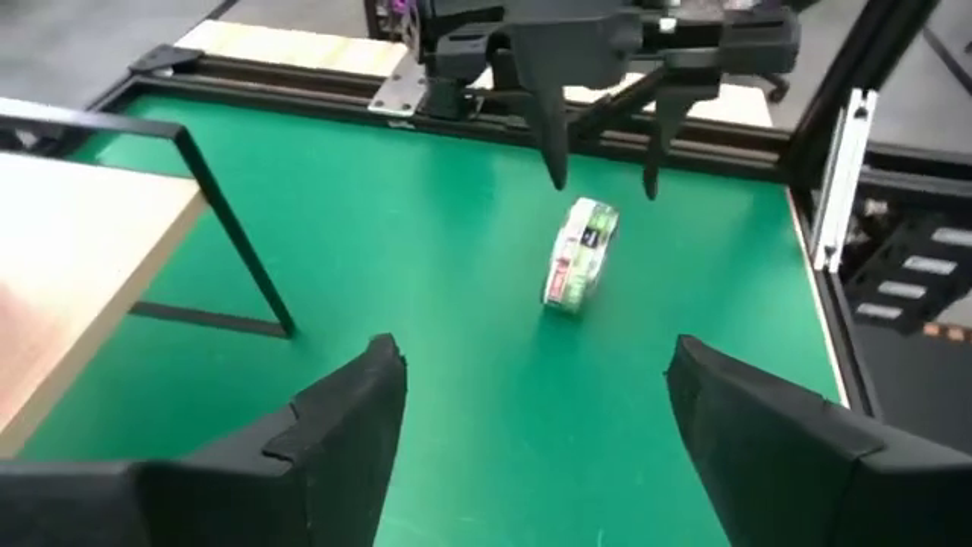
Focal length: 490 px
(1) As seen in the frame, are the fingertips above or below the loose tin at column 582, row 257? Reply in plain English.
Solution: In the frame, the fingertips are below the loose tin at column 582, row 257.
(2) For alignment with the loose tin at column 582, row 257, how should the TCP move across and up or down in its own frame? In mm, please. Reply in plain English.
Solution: The in-plane displacement from the gripper axis to the loose tin at column 582, row 257 amounts to 52mm to the right and 47mm down.
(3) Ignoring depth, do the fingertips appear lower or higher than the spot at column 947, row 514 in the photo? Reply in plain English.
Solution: The fingertips are higher in the photo.
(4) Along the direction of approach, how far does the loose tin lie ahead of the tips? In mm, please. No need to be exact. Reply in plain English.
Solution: The approach-axis offset between the TCP and the loose tin is 229mm.
